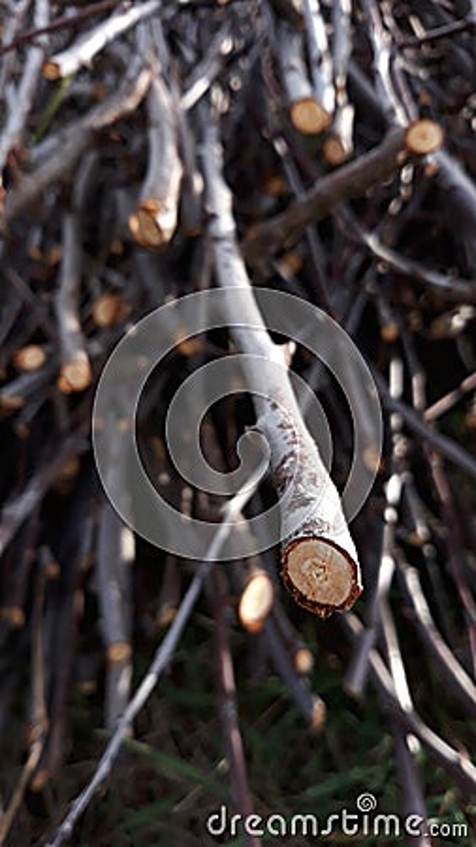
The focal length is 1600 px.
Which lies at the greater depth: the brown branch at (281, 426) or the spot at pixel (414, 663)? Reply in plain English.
The spot at pixel (414, 663) is deeper.
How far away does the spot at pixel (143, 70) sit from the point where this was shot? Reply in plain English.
The depth is 0.925 m.
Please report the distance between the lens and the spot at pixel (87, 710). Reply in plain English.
Approximately 0.968 m.
